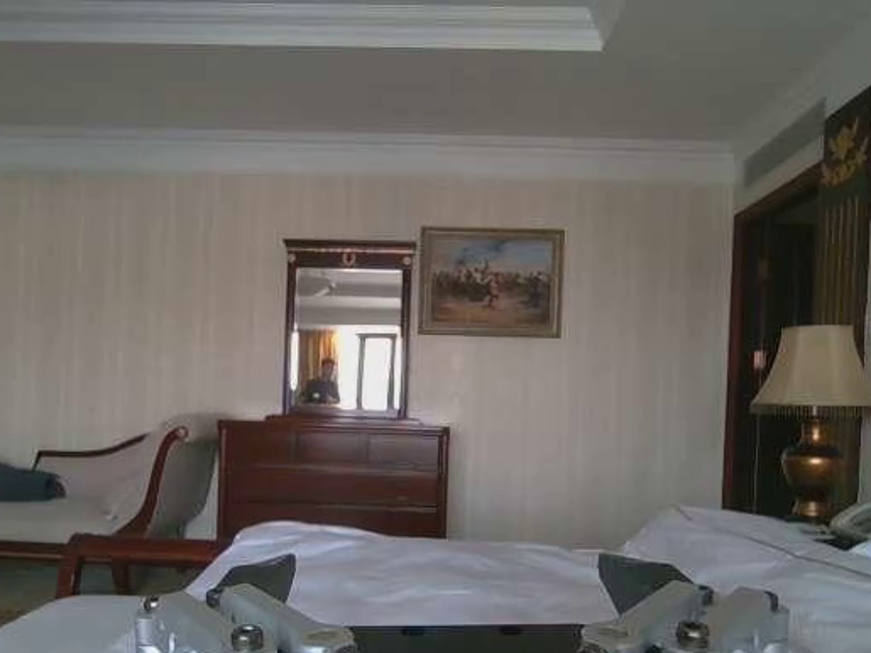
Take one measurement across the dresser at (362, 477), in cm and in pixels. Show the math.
Real span: about 109.0 cm
Edge pixels: (220, 477), (445, 477)
Span in the image = 445 - 220 = 225 px
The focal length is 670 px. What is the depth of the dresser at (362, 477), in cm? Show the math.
Distance = focal length * real span / span in the image = 670 * 109.0 / 225 = 324.6 cm
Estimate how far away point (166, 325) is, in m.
3.689
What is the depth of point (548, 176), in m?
3.621
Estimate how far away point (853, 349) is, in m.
2.306
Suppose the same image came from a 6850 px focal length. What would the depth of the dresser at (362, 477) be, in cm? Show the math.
Distance = focal length * real span / span in the image = 6850 * 109.0 / 225 = 3318.4 cm
